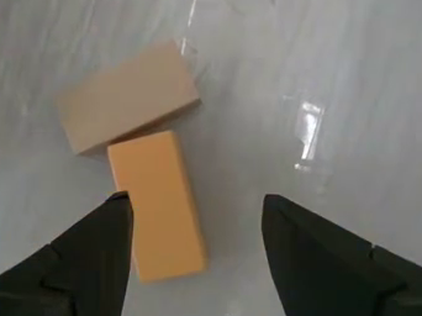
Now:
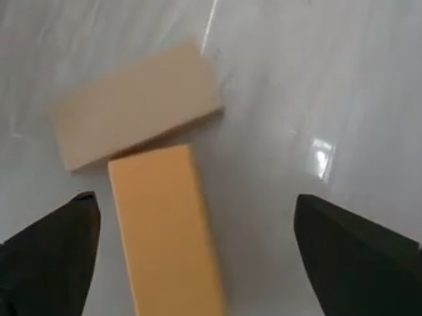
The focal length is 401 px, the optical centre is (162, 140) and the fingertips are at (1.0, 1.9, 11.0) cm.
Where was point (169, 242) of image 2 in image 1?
[160, 210]
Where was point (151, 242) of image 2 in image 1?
[145, 211]
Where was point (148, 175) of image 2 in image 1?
[141, 157]
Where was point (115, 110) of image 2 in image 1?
[112, 103]
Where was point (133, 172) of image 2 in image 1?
[129, 155]
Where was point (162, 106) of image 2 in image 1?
[150, 99]
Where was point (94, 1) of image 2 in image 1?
[88, 5]
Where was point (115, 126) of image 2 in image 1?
[112, 117]
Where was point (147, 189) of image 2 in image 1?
[140, 168]
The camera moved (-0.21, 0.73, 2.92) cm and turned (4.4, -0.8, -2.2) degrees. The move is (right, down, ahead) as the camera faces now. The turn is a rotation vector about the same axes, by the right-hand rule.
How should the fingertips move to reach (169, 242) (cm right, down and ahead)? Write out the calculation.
Match in image 1: (160, 210)
Lens distortion: small
With the camera's turn undone = (160, 210) rotated by (-4.4, 0.8, 2.2) degrees = (162, 242)
Shift in x = 162 - 169 = -7 px, too small to triangulate
Depth: about 13.5 cm
Right of the camera = (x - centre x) * depth / focal length = (169 - 162) * 13.5 / 401 = 0.2 cm
Down from the camera = (y - centre y) * depth / focal length = (242 - 140) * 13.5 / 401 = 3.4 cm
From the fingertips = (right, down, depth) - fingertips = (0.2, 3.4, 13.5) - (1.0, 1.9, 11.0) = (-0.8, 1.5, 2.5) cm
Between the fingers? no
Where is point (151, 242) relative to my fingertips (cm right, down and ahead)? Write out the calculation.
Match in image 1: (145, 211)
Lens distortion: small
With the camera's turn undone = (145, 211) rotated by (-4.4, 0.8, 2.2) degrees = (147, 243)
Shift in x = 147 - 151 = -4 px, too small to triangulate
Depth: about 13.6 cm
Right of the camera = (x - centre x) * depth / focal length = (151 - 162) * 13.6 / 401 = -0.4 cm
Down from the camera = (y - centre y) * depth / focal length = (242 - 140) * 13.6 / 401 = 3.5 cm
From the fingertips = (right, down, depth) - fingertips = (-0.4, 3.5, 13.6) - (1.0, 1.9, 11.0) = (-1.4, 1.6, 2.6) cm
Between the fingers? no
